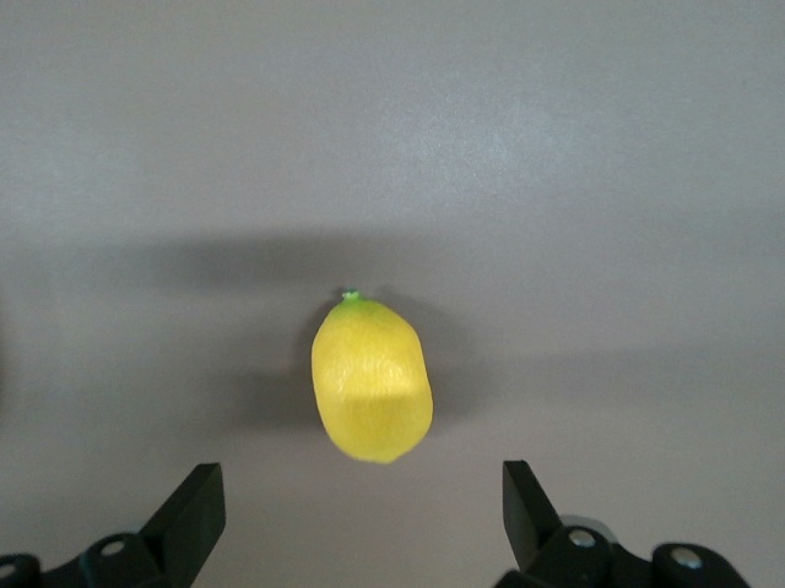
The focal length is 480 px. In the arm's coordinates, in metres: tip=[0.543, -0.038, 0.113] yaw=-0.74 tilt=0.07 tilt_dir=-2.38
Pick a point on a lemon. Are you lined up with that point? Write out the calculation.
Lemon: at (372, 388)
Where the gripper would land: (372, 395)
Gap right in the picture ~ 0.000 m
Gap up in the picture ~ 0.003 m
Picture right, in the arm's axes = (cos(yaw), sin(yaw)) = (cos(-0.74), sin(-0.74)) = (0.738, -0.674)
Picture up, in the arm's axes = (-sin(yaw), cos(yaw)) = (0.674, 0.738)
Move = gap right * picture right + gap up * picture up = 0.000 * (0.738, -0.674) + 0.003 * (0.674, 0.738) = (0.002, 0.002) m
New position = tip + move = (0.543, -0.038) + (0.002, 0.002) = (0.545, -0.036) m
Distance to move = sqrt(0.002**2 + 0.002**2) = 0.003 m
Lined up (within 0.02 m)? 0.003 < 0.02, so yes
